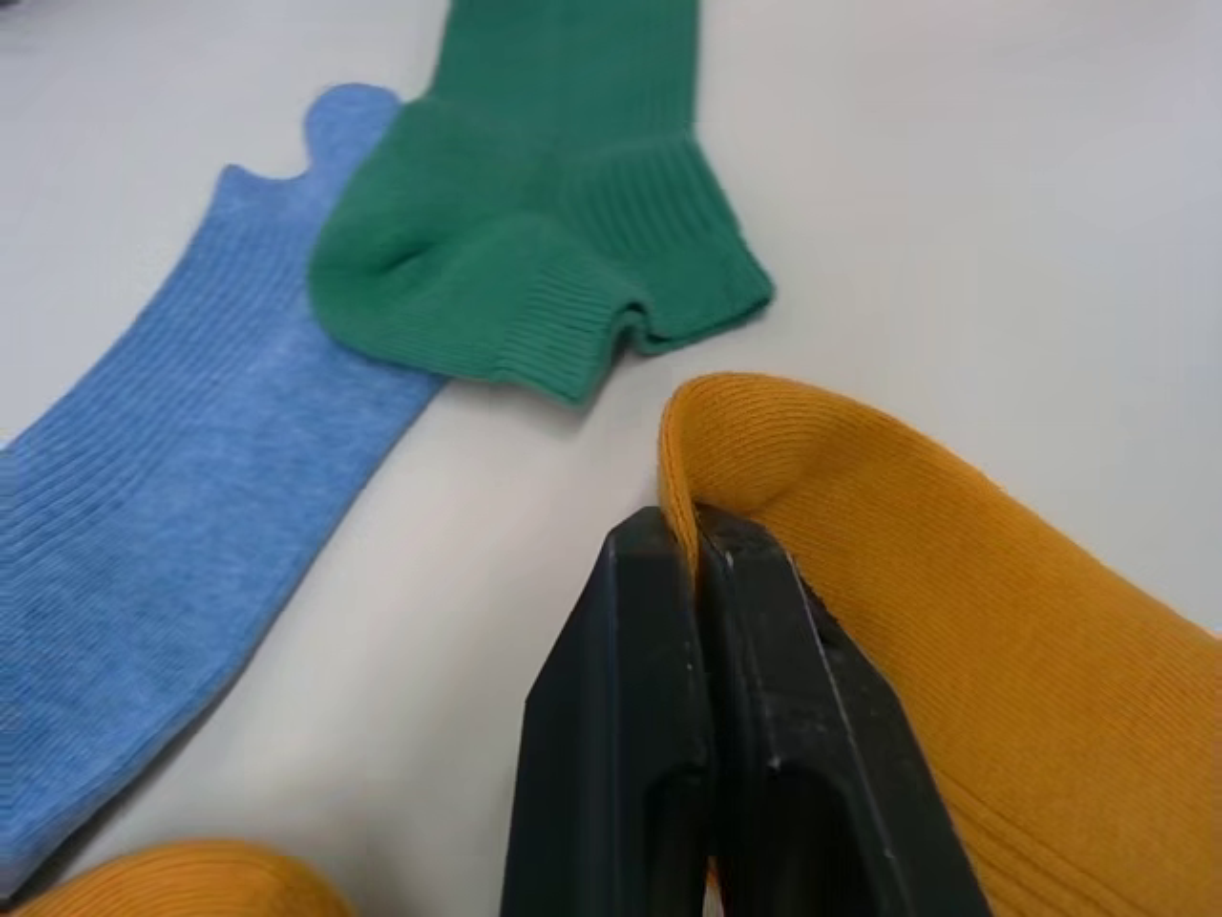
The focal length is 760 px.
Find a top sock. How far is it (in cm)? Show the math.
Position in the image: (537, 214)
Opposite edges: (342, 201), (726, 201)
Size in the image = 726 - 342 = 384 px
True size ≈ 8.7 cm
Depth = focal length × true size / size in the image = 760 × 8.7 / 384 = 17.2 cm
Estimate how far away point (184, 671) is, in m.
0.119
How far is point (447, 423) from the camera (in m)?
0.149
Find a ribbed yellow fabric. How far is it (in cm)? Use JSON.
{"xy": [1058, 692], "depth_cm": 9.4}
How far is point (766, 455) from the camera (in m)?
0.105
